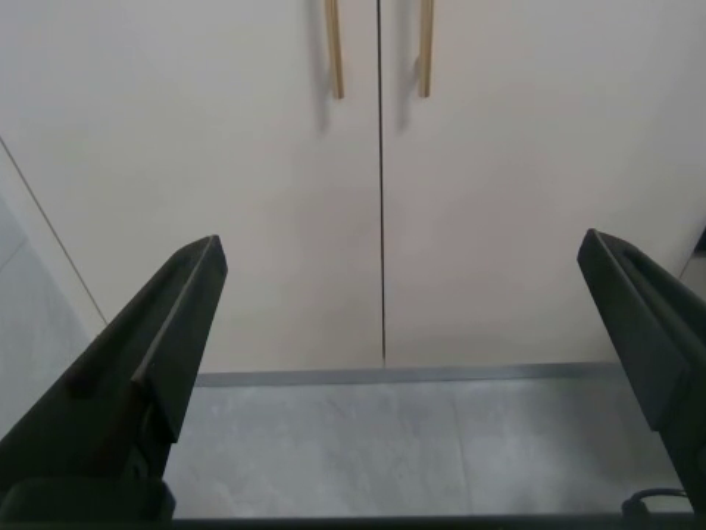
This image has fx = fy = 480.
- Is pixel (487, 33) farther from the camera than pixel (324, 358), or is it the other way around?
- Pixel (324, 358)
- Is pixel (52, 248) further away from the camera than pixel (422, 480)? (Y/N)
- N
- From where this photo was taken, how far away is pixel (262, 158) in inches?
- 19.7 inches
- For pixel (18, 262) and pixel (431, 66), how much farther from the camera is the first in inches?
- 5.7 inches
